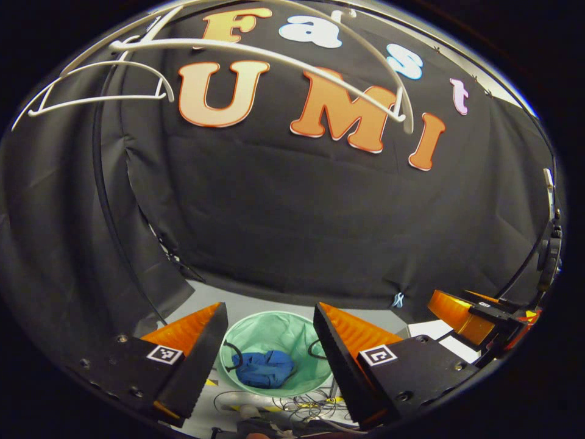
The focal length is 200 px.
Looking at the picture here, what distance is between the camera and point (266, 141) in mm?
619

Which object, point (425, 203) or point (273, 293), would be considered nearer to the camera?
point (425, 203)

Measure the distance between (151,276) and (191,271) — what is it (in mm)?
264

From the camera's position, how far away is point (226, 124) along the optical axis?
0.555 meters

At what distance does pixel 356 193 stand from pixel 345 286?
0.647m

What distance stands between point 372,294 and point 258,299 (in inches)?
28.79

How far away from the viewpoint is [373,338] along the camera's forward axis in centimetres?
8.6

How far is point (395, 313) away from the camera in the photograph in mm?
1111

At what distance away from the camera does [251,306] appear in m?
1.055

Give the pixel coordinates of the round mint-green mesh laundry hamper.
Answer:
(275, 357)

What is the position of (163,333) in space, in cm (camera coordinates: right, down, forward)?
(-7.7, 8.0, 7.9)

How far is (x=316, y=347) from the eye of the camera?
0.538 meters

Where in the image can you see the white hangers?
[275, 58]

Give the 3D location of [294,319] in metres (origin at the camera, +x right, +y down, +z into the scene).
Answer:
(0.015, 0.405, 0.616)

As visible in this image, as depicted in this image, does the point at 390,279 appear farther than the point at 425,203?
Yes

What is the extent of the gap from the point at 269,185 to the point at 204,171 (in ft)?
0.863

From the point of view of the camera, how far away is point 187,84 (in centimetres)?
42.7

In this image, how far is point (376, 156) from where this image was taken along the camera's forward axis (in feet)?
2.155

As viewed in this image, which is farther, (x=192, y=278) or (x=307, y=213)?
(x=192, y=278)
